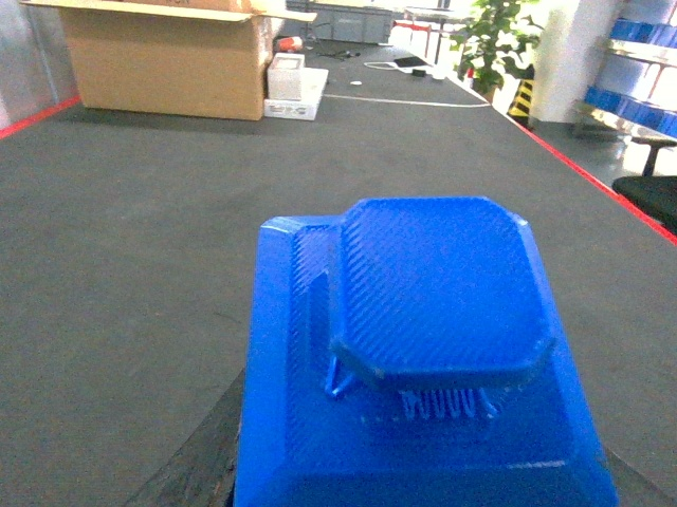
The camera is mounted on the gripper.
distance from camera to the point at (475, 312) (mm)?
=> Roughly 63 mm.
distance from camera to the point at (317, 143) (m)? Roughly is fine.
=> Roughly 1.03 m from the viewpoint.
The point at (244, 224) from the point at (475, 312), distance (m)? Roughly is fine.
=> That's roughly 0.64 m.
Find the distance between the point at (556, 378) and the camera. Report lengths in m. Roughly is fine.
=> Roughly 0.07 m from the viewpoint.
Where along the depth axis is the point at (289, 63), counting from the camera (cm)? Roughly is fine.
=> About 121 cm.
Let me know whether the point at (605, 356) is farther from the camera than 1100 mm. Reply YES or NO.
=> NO
